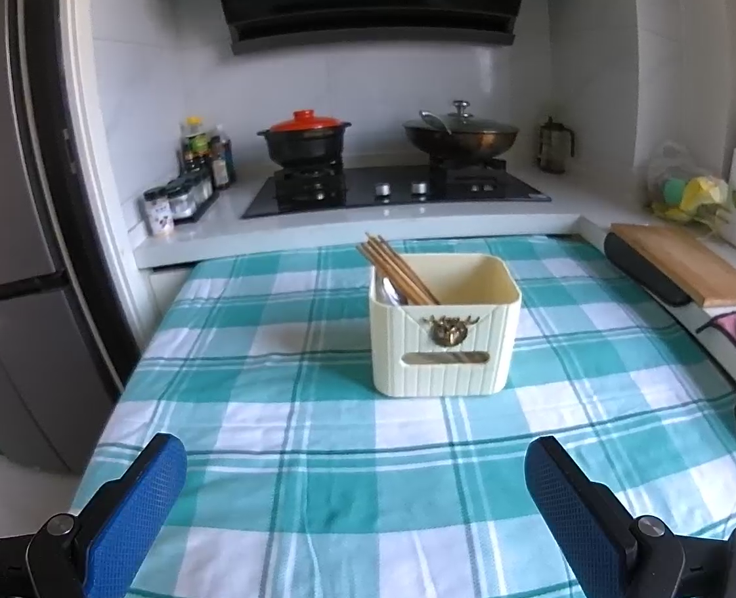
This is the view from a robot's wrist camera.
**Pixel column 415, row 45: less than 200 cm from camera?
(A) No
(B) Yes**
B

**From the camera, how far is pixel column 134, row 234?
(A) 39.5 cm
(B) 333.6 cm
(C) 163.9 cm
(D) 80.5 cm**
D

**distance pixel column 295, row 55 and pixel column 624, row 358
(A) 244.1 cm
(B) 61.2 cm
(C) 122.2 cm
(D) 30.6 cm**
C

